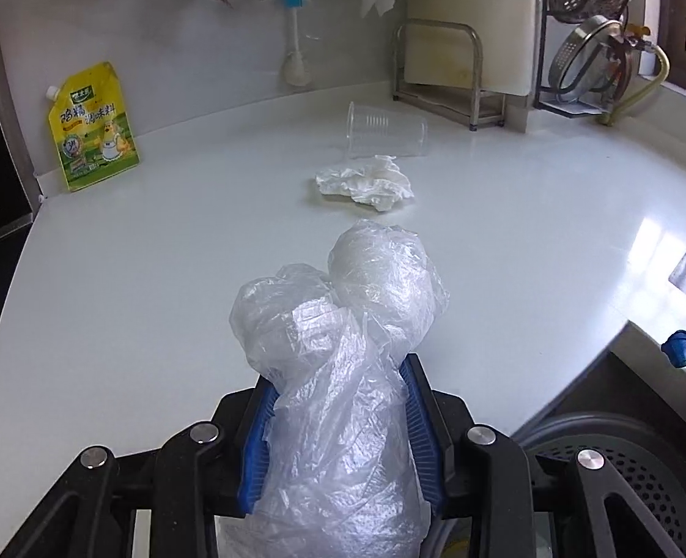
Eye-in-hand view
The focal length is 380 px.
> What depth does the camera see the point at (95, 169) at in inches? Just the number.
18.1
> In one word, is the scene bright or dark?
Bright
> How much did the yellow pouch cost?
The photo doesn't show what the pouch cost, so I can't tell.
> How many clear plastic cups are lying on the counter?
Just one
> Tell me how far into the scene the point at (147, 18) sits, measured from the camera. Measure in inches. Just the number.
15.8
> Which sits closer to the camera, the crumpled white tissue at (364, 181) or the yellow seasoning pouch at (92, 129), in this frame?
crumpled white tissue
